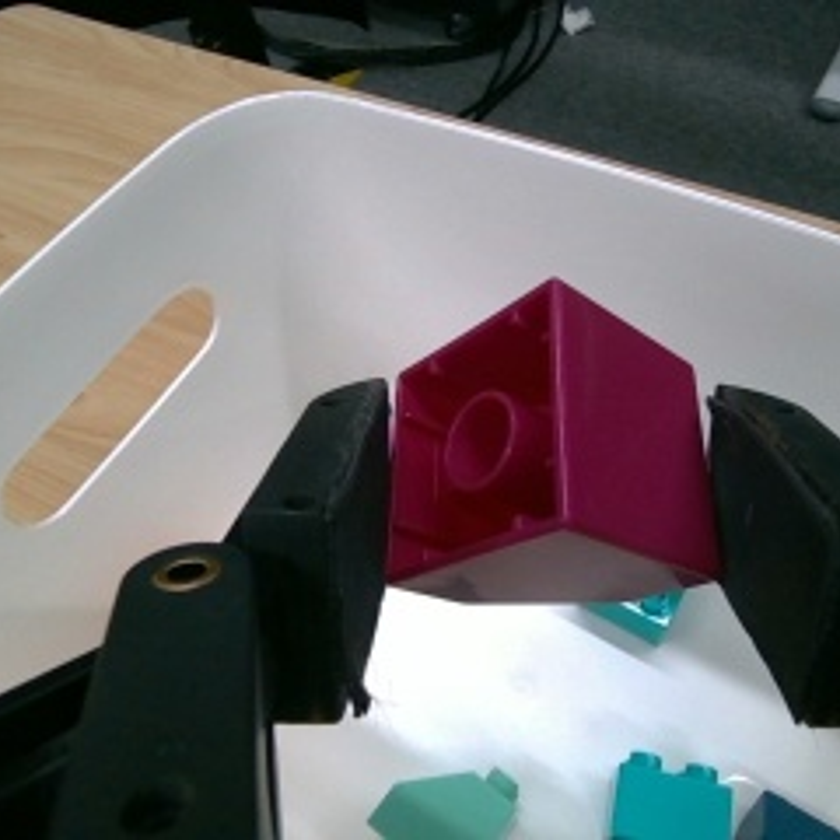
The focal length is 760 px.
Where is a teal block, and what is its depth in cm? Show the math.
Pixel: (456, 806)
Opposite edges: (379, 805), (512, 805)
Size in the image = 512 - 379 = 133 px
Real size ≈ 4.0 cm
Depth = focal length * real size / size in the image = 760 * 4.0 / 133 = 22.9 cm
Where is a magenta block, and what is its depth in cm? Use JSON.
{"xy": [547, 456], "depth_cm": 9.0}
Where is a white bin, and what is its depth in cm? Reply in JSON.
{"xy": [362, 218], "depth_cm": 23.5}
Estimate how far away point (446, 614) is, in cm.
27.6
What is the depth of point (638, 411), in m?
0.097
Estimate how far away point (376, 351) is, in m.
0.286
